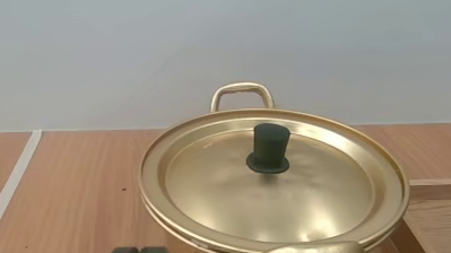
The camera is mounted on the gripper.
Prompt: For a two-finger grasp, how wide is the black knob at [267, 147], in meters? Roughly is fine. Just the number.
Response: 0.02

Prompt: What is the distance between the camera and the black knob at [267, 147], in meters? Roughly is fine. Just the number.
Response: 0.27

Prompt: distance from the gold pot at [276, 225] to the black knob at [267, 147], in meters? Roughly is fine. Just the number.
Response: 0.05

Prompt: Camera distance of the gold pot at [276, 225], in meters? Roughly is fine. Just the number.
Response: 0.25

